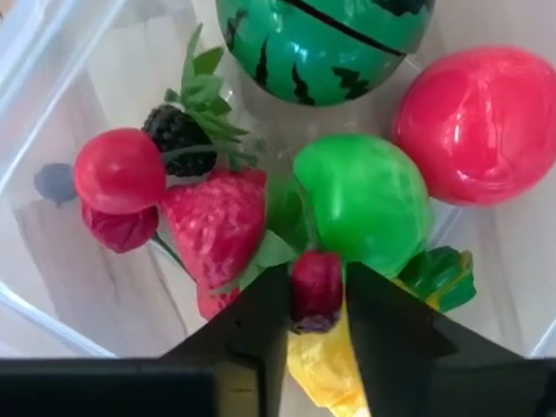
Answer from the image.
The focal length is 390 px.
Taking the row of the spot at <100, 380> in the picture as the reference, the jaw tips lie above it.
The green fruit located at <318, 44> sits 63 mm from the gripper's fingertips.
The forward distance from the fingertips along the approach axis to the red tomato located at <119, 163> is 7 mm.
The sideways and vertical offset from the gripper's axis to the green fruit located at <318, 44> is 3 mm left and 62 mm up.
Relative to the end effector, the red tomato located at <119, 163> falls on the left.
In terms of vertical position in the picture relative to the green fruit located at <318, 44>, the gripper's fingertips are further down.
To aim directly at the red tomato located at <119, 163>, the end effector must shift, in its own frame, up.
